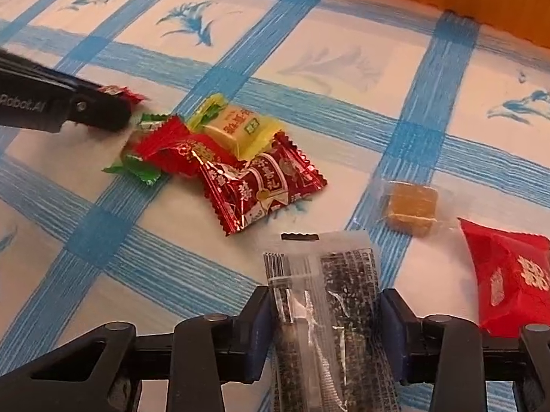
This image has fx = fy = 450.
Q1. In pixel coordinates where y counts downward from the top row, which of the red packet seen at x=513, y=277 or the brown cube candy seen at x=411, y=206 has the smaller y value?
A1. The brown cube candy.

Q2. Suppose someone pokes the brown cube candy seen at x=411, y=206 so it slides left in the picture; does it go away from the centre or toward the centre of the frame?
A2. Toward the centre.

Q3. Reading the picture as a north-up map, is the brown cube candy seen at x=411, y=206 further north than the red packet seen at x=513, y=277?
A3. Yes.

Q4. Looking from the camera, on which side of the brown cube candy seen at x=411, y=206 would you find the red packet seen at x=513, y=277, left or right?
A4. Right.

